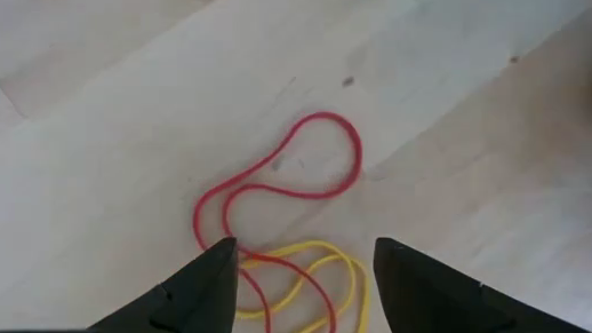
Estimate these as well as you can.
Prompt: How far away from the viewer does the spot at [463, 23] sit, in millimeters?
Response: 174 millimeters

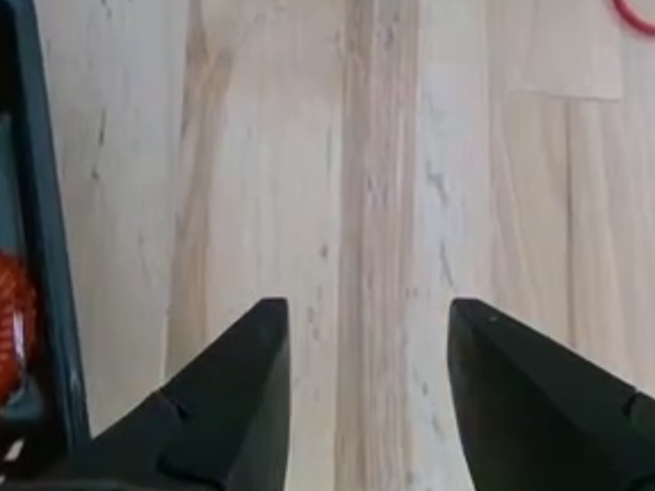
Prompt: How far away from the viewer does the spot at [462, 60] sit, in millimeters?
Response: 230 millimeters

